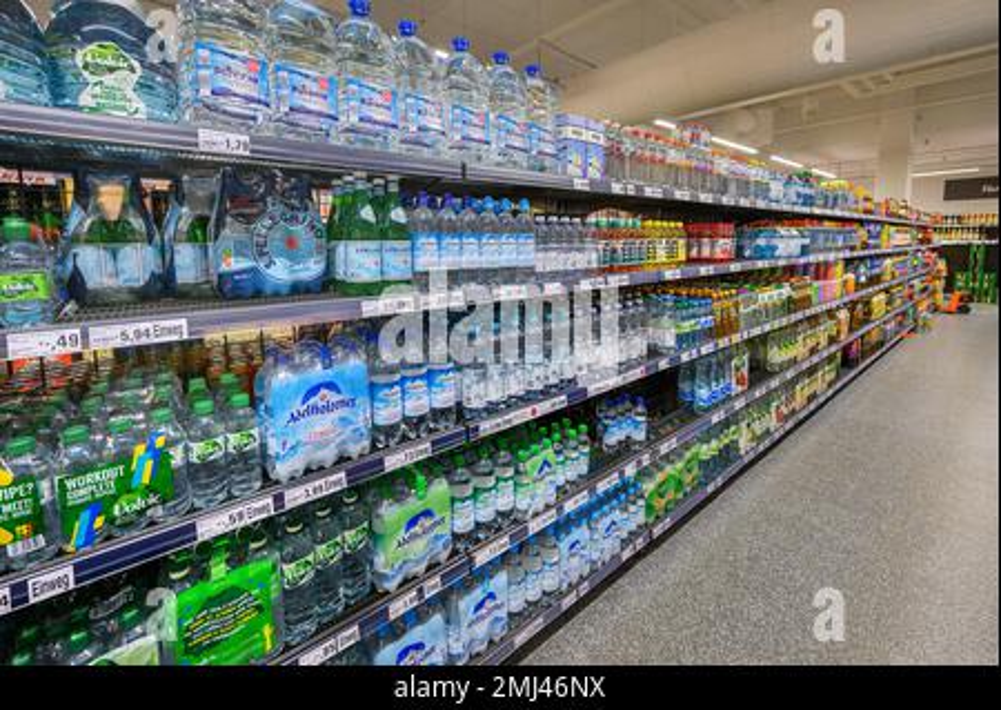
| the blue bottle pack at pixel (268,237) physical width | 247 mm. |
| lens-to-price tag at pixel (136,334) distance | 1016 mm. |
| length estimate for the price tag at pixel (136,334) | 169 mm. |
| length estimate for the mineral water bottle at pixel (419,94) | 337 mm. |
